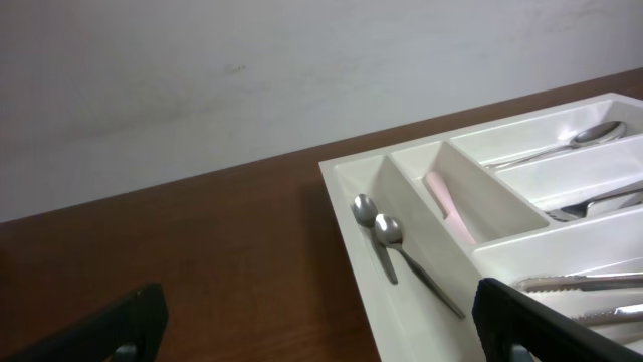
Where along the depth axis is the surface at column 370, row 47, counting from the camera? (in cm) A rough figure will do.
57
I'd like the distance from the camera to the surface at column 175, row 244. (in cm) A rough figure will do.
43
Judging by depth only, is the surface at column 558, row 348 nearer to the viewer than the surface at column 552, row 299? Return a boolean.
true
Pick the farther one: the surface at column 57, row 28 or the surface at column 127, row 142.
surface at column 127, row 142
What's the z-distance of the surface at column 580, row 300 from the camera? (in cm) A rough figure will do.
26
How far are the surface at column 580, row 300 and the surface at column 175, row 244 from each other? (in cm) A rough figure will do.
44
